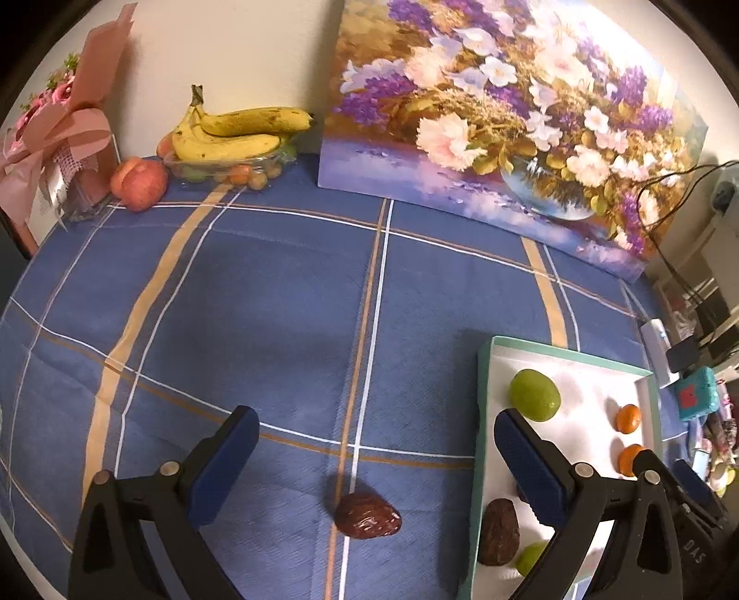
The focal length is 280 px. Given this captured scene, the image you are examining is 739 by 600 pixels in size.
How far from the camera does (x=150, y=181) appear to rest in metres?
0.256

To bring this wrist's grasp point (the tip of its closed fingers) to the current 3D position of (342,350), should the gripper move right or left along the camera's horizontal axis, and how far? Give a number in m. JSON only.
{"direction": "left", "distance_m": 0.025}

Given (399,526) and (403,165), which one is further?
(403,165)

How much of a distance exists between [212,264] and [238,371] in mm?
122

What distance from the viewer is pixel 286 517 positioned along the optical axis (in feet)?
0.521

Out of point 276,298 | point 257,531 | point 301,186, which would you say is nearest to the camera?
point 257,531

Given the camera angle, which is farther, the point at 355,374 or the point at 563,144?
the point at 563,144

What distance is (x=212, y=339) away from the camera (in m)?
0.214

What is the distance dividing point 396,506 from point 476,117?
392 mm

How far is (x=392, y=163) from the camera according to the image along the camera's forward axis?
30.6 centimetres

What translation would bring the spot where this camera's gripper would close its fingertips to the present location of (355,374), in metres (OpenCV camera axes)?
(-0.014, 0.004, 0.090)

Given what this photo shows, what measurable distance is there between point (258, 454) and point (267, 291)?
0.142 meters

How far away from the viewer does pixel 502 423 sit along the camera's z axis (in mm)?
99

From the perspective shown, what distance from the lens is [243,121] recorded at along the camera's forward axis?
267mm

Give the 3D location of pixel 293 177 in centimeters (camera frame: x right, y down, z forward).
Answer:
(-11.1, -20.3, 34.3)

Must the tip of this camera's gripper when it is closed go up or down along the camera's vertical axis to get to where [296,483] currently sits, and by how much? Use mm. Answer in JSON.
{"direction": "down", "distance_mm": 78}

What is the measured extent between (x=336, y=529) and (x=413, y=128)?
39.4cm

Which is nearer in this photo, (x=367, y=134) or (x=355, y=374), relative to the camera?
(x=355, y=374)

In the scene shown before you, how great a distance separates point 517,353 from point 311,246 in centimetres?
22.8

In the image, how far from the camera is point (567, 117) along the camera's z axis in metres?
0.216

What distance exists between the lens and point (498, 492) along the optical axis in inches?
7.27

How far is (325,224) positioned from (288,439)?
223 mm

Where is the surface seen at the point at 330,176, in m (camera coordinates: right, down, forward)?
(-0.055, -0.188, 0.323)

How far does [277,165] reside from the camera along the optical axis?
0.313 metres

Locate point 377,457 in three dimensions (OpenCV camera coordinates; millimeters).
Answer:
(3, 97, 192)

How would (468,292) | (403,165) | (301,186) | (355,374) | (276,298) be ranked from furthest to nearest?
(301,186) > (403,165) > (468,292) > (276,298) > (355,374)

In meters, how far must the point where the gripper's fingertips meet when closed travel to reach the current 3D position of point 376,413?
0.084
